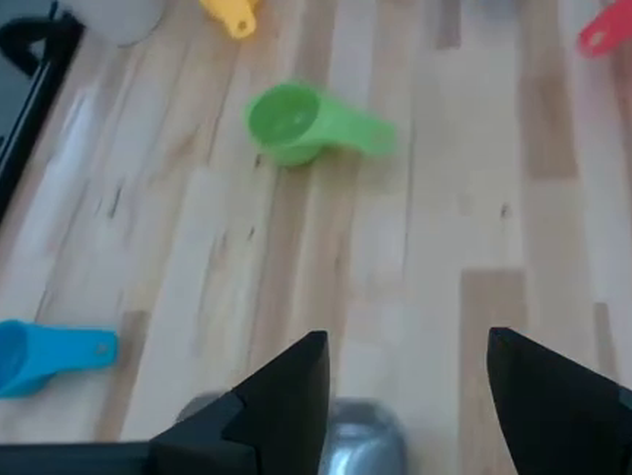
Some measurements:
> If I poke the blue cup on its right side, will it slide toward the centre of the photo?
no
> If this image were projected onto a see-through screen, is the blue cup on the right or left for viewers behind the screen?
right
